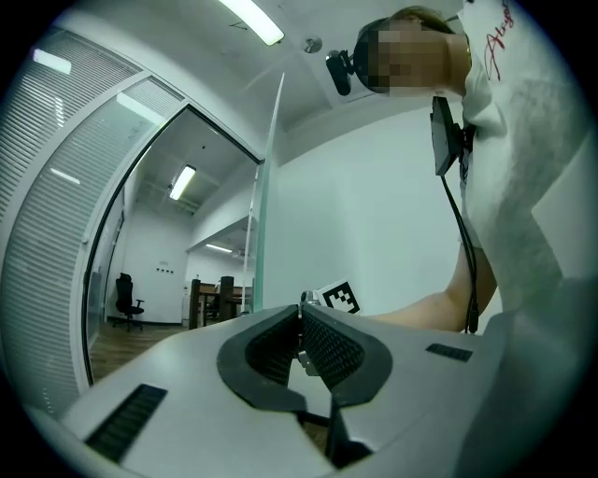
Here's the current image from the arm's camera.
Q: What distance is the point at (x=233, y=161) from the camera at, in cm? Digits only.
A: 270
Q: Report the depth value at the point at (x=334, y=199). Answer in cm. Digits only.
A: 106
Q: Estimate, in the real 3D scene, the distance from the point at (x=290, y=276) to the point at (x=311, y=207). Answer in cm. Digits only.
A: 58
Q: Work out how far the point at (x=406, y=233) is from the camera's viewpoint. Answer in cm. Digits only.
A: 73
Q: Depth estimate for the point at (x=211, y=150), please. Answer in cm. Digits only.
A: 238
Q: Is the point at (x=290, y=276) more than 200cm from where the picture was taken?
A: No.
